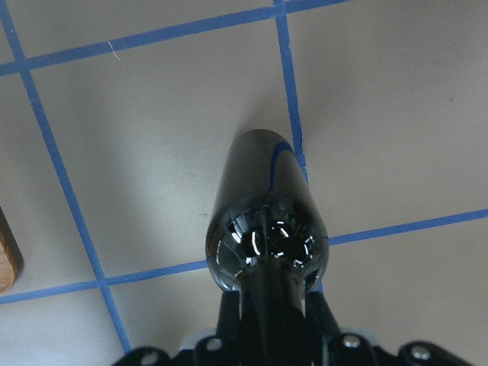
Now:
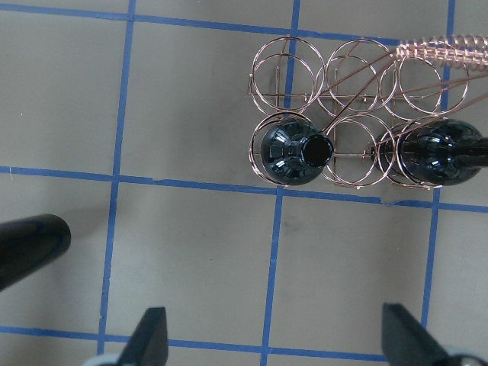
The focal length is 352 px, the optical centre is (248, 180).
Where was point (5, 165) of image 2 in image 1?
[102, 41]
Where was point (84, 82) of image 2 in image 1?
out of view
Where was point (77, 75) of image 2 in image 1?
out of view
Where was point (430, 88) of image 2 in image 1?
out of view
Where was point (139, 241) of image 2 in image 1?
[339, 101]
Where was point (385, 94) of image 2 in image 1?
out of view
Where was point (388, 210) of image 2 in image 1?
out of view
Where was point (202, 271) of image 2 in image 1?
[440, 120]
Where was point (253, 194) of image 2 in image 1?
out of view
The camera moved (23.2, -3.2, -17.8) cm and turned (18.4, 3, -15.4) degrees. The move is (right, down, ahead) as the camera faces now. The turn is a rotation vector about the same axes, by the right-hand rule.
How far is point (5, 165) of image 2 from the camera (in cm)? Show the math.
Match in image 1: (102, 41)
Lens distortion: small
With the camera's turn undone = (102, 41) rotated by (-18.4, -3, 15.4) degrees = (119, 125)
Shift in x = 119 - 5 = 114 px
Pixels from centre = 119 - 248 = -129 px
Depth = (focal length * move right - pixels from centre * move ahead) / shift = (352 * 23.2 - (-129) * (-17.8)) / 114 = (8166.4 - 2296.2) / 114 = 5870.2 / 114 = 51.5 cm
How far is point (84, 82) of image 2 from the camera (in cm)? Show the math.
Match in image 1: out of view, so can't triangulate
Estimated depth ~ 51.7 cm
